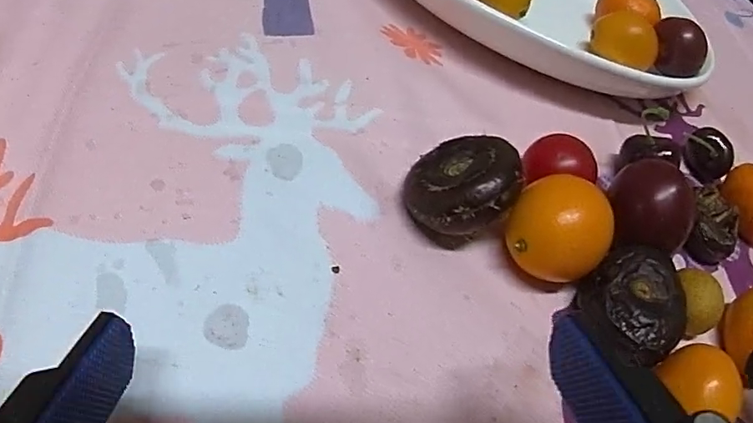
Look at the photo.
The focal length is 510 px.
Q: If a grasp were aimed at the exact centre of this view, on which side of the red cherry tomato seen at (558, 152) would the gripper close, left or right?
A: Left.
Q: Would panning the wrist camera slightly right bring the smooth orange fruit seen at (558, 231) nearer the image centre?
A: Yes.
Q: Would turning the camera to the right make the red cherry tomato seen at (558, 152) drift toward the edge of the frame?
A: No.
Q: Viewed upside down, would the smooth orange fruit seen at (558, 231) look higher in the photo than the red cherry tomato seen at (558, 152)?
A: Yes.
